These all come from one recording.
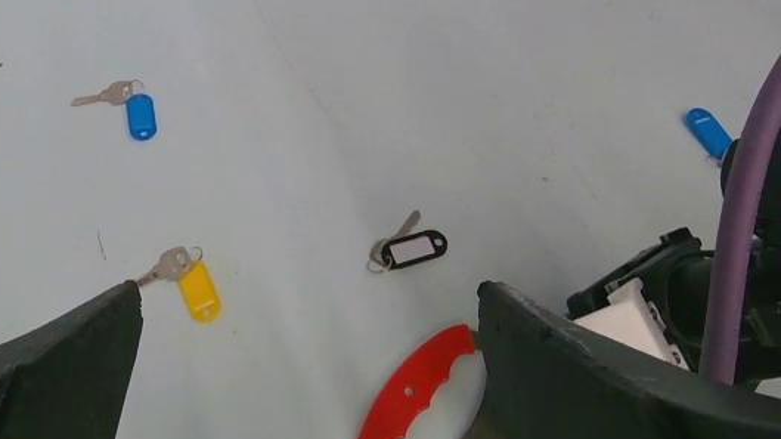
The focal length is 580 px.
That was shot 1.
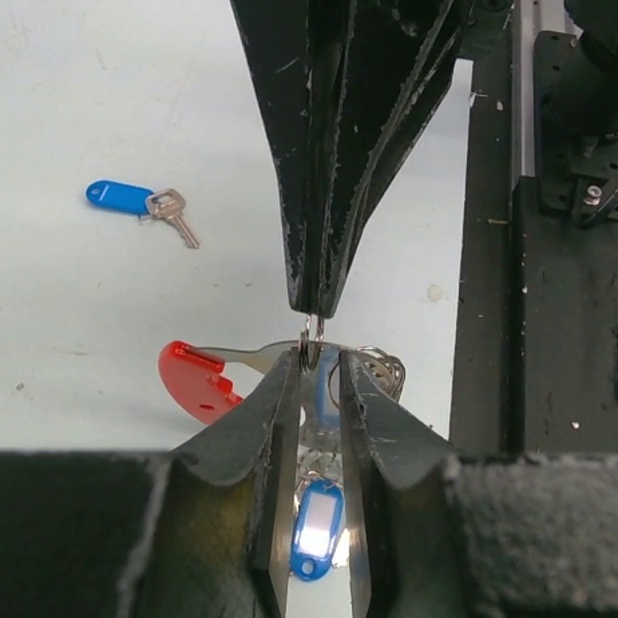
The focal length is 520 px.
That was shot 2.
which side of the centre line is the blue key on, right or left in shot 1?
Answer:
Right.
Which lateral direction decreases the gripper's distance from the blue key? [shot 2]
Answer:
Left.
